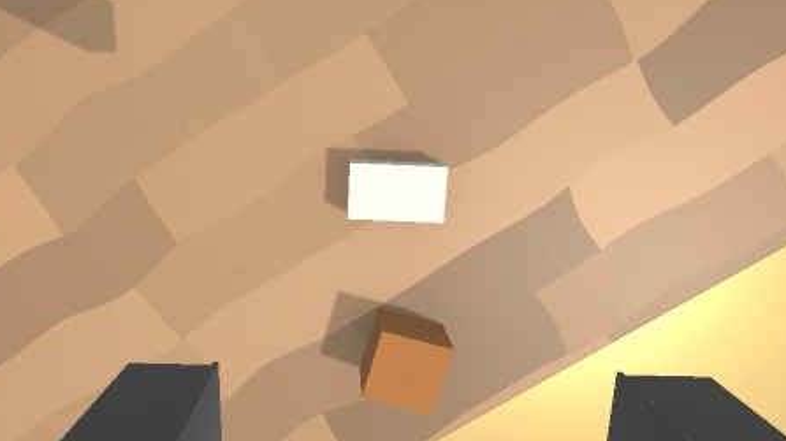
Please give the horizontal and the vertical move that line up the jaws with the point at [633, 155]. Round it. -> Right 6in, then up 1in.
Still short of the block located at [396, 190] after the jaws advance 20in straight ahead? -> No.
